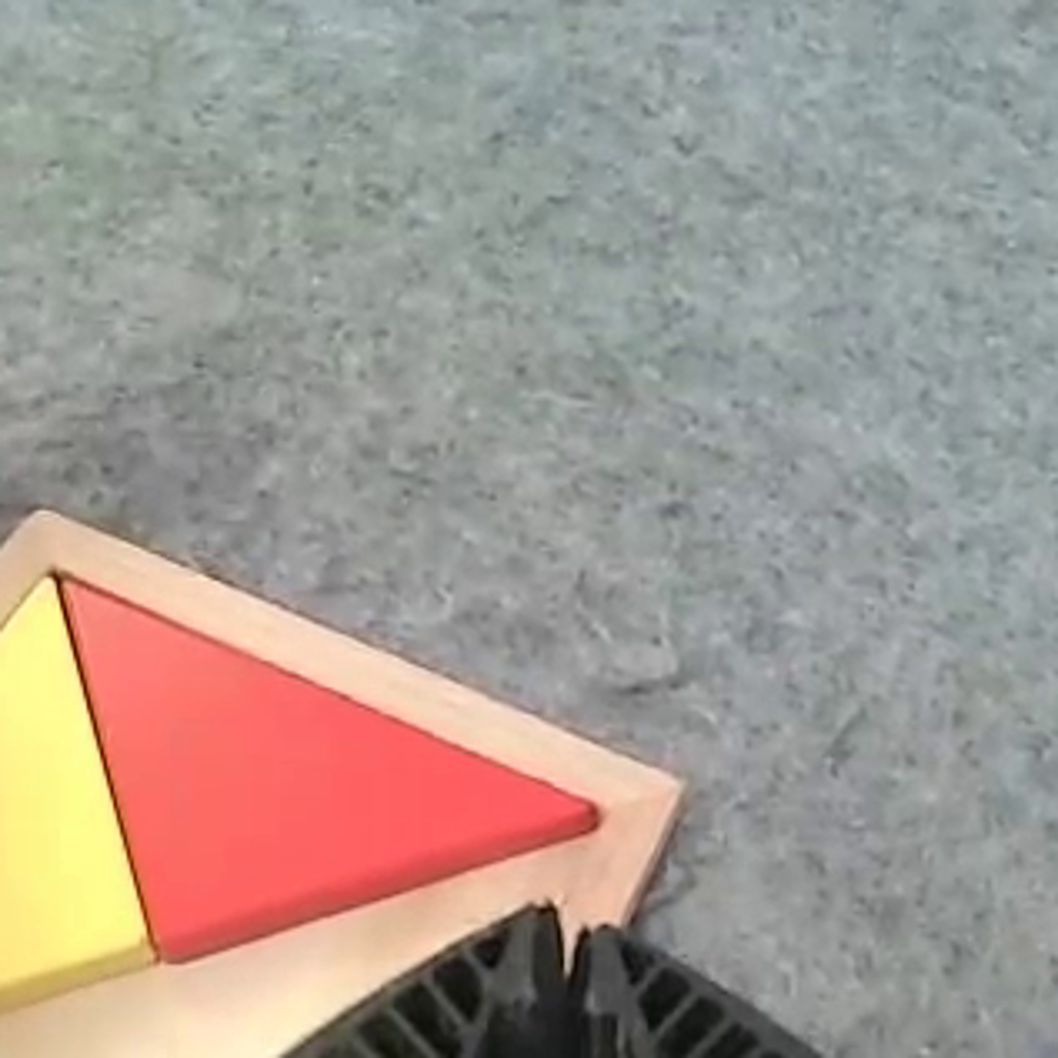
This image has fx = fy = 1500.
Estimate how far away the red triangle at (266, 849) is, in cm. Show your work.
Actual size ≈ 4.4 cm
Opposite edges: (225, 946), (335, 691)
Size in the image = √((335 - 225)² + (946 - 691)²) = 278 px
Distance = focal length × actual size / size in the image = 1500 × 4.4 / 278 = 23.7 cm
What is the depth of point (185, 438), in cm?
27.6
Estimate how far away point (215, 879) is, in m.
0.226
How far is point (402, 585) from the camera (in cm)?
26.6
